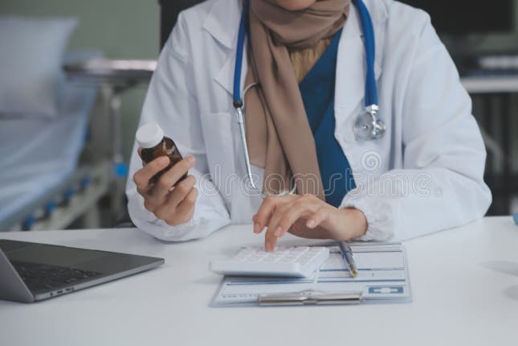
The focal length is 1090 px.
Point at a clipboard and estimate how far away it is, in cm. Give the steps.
Position in the image: (328, 282)
Edges: (211, 301), (407, 270)
Apparent size = √((407 - 211)² + (301 - 270)²) = 198 px
Actual size ≈ 23.2 cm
Distance from the camera = focal length × actual size / apparent size = 1090 × 23.2 / 198 = 127.7 cm
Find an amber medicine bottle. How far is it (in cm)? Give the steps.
Position in the image: (157, 147)
Edges: (142, 125), (180, 180)
Apparent size = √((180 - 142)² + (180 - 125)²) = 67 px
Actual size ≈ 8.2 cm
Distance from the camera = focal length × actual size / apparent size = 1090 × 8.2 / 67 = 133.4 cm
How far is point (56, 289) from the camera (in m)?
1.294
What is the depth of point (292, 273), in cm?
129.1
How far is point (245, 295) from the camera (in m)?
1.253
